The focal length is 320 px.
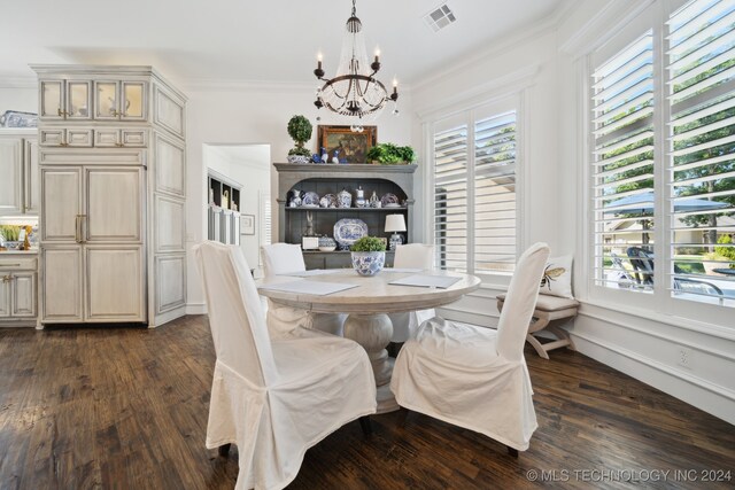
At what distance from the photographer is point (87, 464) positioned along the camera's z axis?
1403 mm

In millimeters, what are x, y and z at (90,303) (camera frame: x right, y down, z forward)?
(-3039, 642, 3514)

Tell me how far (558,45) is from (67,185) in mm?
5217

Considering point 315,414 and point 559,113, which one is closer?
point 315,414

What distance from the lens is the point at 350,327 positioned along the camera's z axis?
194 centimetres

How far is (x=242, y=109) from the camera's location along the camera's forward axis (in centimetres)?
421

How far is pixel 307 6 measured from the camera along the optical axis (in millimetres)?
2807

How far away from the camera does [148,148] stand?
11.8ft

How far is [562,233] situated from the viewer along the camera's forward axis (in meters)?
3.00

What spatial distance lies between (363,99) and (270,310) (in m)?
1.80

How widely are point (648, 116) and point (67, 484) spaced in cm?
375

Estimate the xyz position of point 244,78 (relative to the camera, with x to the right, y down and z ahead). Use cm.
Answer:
(-159, -214, 412)

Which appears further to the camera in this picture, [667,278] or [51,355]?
[51,355]

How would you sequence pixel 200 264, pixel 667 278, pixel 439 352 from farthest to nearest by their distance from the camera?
pixel 667 278, pixel 439 352, pixel 200 264

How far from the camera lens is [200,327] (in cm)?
358

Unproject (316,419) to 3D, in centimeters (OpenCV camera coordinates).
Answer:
(-20, 69, 127)

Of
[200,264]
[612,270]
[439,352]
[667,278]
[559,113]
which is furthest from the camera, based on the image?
[559,113]

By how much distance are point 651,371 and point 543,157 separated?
198 centimetres

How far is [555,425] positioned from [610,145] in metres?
2.14

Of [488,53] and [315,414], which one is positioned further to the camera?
[488,53]

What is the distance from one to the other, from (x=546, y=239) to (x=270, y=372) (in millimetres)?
2931

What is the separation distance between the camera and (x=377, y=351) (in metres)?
1.99

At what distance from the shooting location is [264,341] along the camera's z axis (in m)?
1.16
